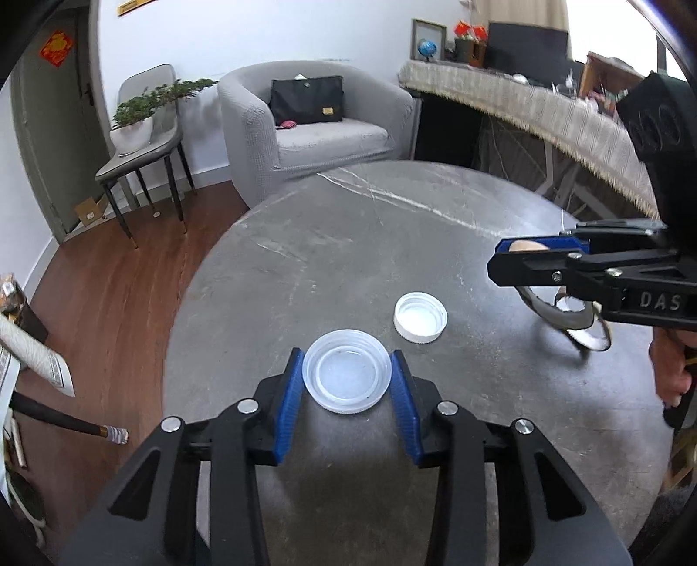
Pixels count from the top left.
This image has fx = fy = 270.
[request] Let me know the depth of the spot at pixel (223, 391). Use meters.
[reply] 0.123 m
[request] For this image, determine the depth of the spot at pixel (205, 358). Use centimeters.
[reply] 13.5 cm
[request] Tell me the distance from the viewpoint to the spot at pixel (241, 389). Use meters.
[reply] 0.125 m
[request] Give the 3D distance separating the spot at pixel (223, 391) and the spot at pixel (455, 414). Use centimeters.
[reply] 11.2 cm
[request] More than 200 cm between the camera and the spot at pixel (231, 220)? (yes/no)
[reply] no
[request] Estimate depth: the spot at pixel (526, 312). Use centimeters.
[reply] 16.2 cm
